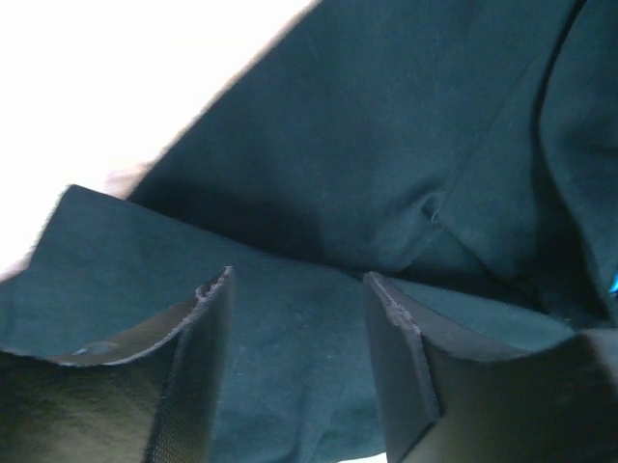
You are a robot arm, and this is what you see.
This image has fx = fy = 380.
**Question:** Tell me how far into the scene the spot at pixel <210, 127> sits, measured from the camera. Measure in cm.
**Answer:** Looks like 16.4 cm.

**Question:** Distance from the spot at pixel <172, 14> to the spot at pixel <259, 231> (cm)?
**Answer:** Straight line: 9.8 cm.

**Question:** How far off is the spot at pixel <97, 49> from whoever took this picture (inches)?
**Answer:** It's roughly 6.0 in from the lens.

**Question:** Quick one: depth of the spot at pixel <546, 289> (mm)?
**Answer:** Close to 194 mm.

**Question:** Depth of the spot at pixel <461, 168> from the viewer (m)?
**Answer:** The camera is 0.178 m from the spot at pixel <461, 168>.

